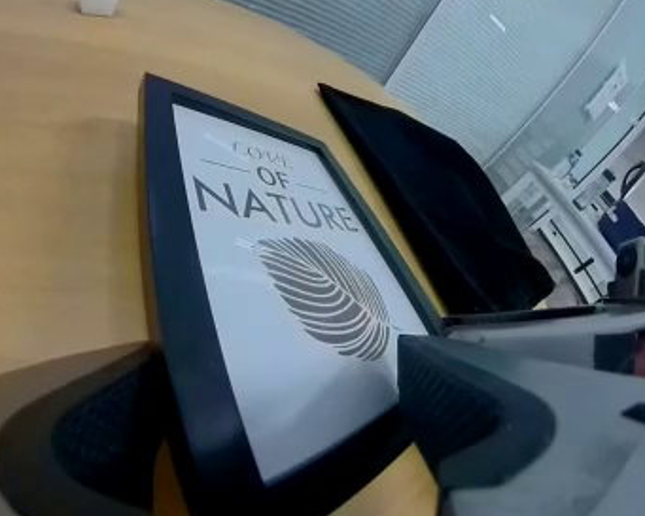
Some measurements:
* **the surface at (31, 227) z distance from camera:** 0.090 meters
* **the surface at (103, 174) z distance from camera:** 0.122 meters
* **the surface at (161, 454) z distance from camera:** 0.090 meters
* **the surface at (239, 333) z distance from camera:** 0.102 meters
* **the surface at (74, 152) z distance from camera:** 0.117 meters
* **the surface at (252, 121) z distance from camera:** 0.155 meters
